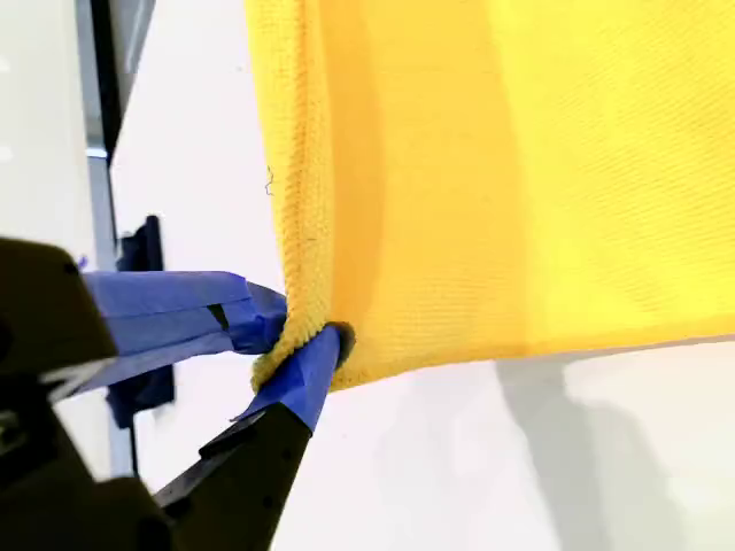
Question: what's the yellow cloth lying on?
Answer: a white surface

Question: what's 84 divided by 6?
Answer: 84 divided by 6 is 14.

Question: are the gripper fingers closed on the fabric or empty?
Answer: closed on the fabric's corner

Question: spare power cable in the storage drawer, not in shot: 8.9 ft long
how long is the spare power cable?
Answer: The spare power cable is 8.9 ft long.

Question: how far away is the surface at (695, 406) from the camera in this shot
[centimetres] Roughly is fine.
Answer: 17 centimetres

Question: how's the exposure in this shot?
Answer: very bright, whites blown out

